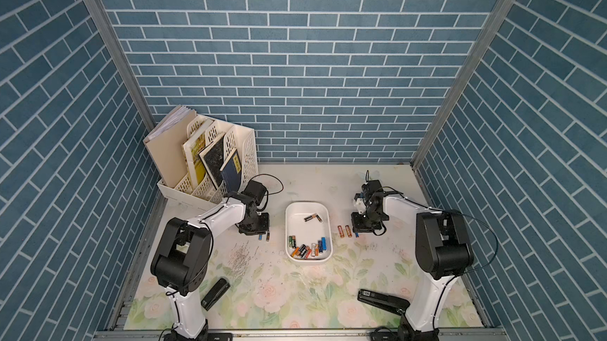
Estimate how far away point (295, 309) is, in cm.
82.5
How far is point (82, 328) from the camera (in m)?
0.722
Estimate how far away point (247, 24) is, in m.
0.814
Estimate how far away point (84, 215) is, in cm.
73.0
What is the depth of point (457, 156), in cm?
98.3
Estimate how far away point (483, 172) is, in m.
0.855
